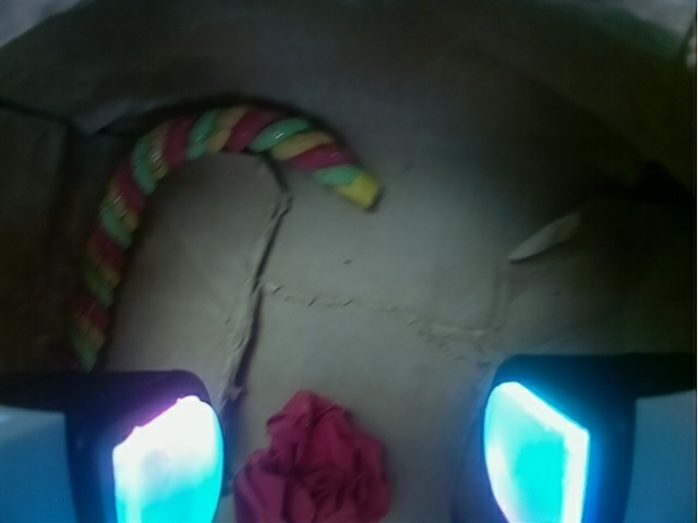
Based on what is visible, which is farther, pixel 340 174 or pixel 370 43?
pixel 340 174

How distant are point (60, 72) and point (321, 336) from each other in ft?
0.491

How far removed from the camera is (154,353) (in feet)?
0.576

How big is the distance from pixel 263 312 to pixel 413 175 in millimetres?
94

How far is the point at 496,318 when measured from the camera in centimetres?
15.3

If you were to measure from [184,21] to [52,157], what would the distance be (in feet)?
0.303

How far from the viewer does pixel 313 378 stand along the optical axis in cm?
16.4

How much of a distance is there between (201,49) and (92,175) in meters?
0.091

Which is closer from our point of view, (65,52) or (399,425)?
(65,52)

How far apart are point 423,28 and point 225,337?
14.8cm

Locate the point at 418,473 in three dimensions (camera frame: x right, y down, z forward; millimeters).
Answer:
(38, 90, 153)

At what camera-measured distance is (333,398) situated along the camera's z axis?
16.2 centimetres

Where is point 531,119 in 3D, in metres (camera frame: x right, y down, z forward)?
(0.076, -0.056, 0.133)

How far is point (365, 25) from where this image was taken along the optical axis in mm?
112

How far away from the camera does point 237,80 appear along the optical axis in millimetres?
142

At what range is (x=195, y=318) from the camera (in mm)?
174

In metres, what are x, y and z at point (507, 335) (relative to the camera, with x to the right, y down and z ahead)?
(0.075, 0.029, 0.151)

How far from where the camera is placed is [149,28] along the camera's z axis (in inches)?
4.50

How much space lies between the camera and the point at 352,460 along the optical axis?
14.2cm

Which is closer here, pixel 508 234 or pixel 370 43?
pixel 370 43

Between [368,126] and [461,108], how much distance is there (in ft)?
0.129
